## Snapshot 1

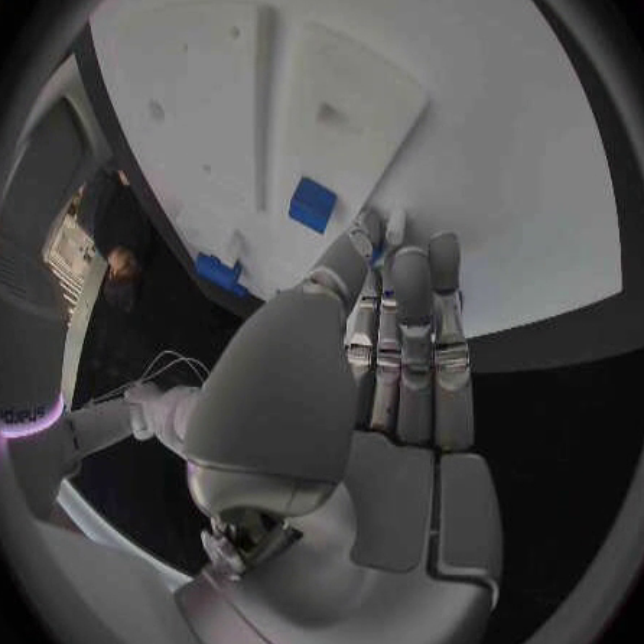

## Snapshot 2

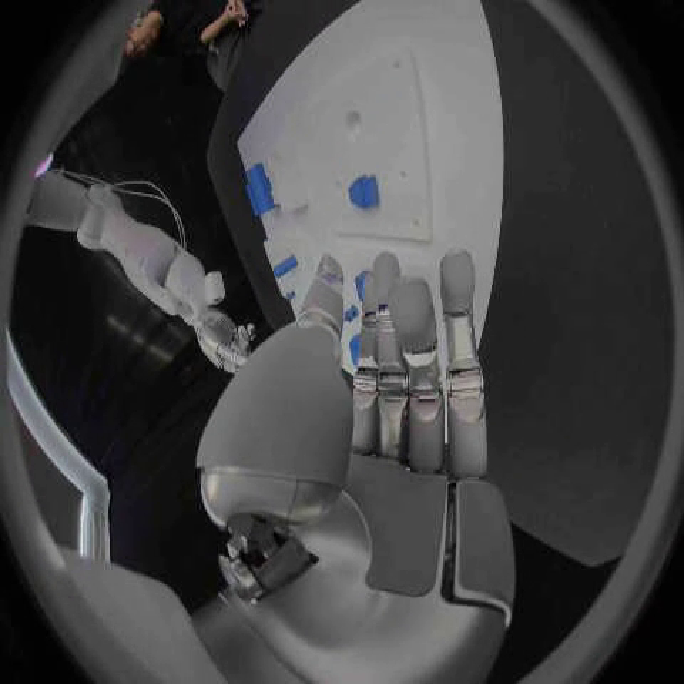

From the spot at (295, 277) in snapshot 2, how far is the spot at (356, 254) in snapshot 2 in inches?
6.9 inches
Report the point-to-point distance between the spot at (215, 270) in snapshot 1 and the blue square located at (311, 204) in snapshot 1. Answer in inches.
7.8 inches
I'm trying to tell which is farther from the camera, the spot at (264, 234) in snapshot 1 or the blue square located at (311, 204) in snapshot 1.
The spot at (264, 234) in snapshot 1
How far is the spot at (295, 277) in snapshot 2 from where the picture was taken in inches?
13.2 inches
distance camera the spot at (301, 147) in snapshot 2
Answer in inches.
6.5 inches
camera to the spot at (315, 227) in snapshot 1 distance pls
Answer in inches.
3.8 inches
